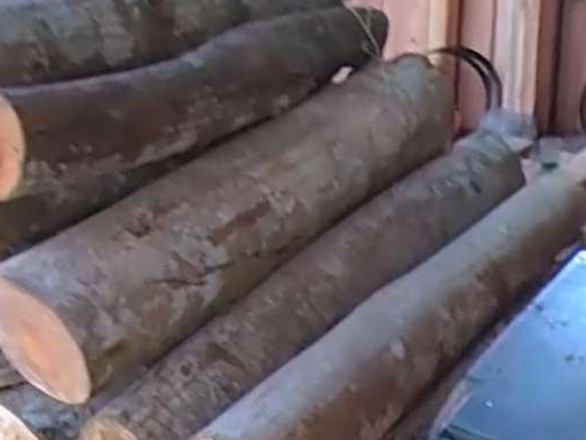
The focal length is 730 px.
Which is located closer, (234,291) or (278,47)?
(234,291)

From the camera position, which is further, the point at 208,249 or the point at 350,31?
the point at 350,31

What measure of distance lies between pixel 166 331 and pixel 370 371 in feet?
1.020

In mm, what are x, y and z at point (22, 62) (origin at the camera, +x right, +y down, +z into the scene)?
(-401, -233, 1066)

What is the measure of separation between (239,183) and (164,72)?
0.719ft

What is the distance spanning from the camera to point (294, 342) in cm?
119.8

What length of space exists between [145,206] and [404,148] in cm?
64.8

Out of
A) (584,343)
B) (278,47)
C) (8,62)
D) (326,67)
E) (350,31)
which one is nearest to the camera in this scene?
(8,62)

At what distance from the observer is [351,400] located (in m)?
1.034

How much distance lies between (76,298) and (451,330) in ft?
2.083

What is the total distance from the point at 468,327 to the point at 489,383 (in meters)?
0.208

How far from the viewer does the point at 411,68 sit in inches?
65.77

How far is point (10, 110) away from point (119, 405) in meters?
0.445

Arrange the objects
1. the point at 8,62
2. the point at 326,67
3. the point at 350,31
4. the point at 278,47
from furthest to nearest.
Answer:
the point at 350,31, the point at 326,67, the point at 278,47, the point at 8,62

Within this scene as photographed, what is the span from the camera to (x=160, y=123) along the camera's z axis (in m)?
1.139

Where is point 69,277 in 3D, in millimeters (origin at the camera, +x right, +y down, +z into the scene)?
(-310, 80, 995)

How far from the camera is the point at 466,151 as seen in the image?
1726 millimetres

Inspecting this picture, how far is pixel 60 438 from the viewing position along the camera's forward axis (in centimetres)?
115.1

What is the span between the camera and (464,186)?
1624 millimetres

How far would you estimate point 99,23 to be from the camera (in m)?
1.188

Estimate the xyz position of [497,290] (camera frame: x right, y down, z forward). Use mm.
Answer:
(383, 133, 1388)

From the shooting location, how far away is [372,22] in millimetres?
1630

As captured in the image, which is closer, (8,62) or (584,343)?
(8,62)
